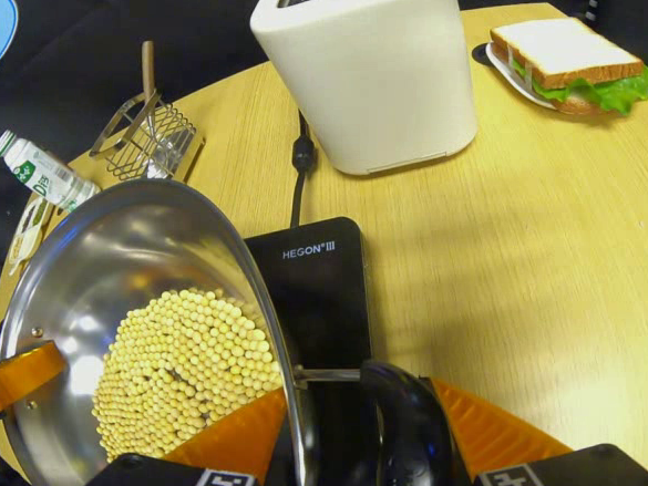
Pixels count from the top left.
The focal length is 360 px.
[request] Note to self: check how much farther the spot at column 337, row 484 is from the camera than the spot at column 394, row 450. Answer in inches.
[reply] 1.8
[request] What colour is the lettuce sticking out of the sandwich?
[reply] The lettuce is green.
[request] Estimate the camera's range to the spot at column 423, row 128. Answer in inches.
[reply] 9.3
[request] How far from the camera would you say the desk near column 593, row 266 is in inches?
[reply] 7.3
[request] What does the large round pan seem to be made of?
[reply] It seems to be made of shiny metal.
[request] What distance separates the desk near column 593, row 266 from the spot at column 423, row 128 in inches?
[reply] 6.4
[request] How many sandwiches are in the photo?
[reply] One
